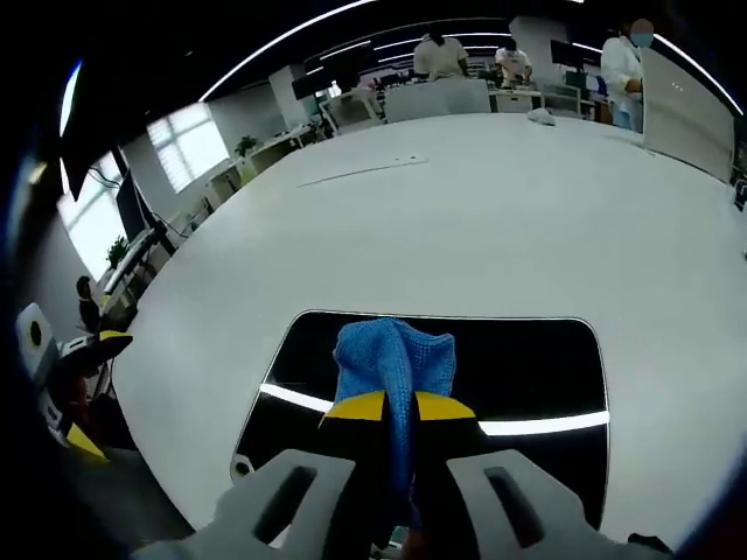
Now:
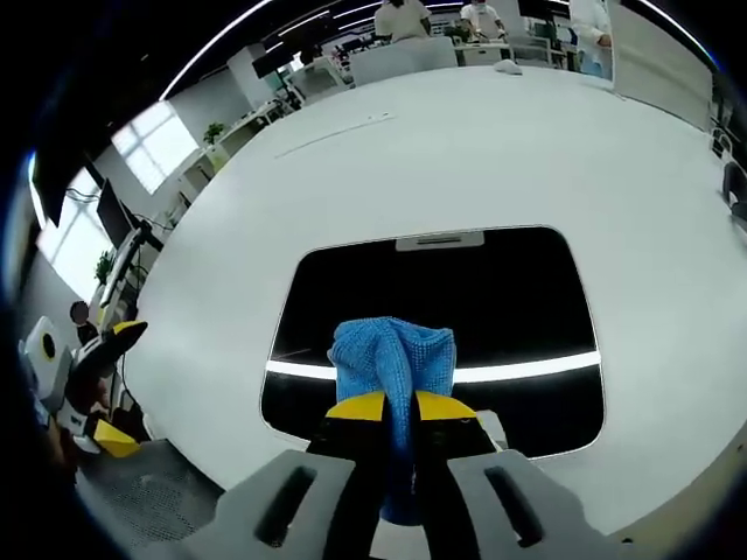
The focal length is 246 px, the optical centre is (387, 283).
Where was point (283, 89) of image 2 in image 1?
[318, 114]
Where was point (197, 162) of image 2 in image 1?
[226, 172]
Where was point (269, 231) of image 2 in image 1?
[275, 271]
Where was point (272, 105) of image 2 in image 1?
[306, 129]
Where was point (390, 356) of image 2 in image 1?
moved
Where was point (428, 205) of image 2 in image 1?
[451, 276]
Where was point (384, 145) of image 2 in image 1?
[410, 193]
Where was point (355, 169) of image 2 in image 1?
[376, 218]
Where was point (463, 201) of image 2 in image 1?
[491, 275]
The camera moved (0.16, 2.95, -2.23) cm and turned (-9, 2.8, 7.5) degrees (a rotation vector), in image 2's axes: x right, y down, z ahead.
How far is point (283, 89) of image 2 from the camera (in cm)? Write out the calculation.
Match in image 1: (318, 114)
Lens distortion: too large to triangulate
Depth ≈ 298.5 cm
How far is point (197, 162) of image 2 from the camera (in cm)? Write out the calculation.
Match in image 1: (226, 172)
Lens distortion: too large to triangulate
Depth ≈ 323.9 cm
